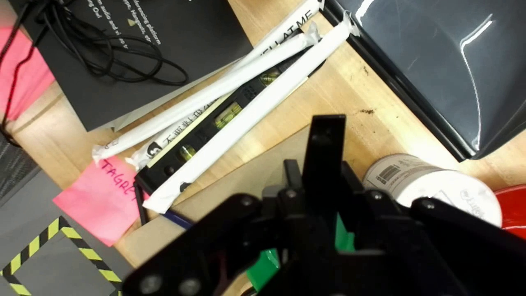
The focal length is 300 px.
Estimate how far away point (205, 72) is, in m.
0.285
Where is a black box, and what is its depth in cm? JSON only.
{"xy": [185, 41], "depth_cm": 28.3}
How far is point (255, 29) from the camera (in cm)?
29.9
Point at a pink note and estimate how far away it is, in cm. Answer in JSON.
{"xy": [100, 201], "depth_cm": 31.5}
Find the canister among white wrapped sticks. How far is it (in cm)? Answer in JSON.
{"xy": [254, 113], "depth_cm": 27.5}
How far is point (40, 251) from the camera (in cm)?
138.3
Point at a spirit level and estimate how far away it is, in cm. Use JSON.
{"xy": [228, 116], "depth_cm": 28.9}
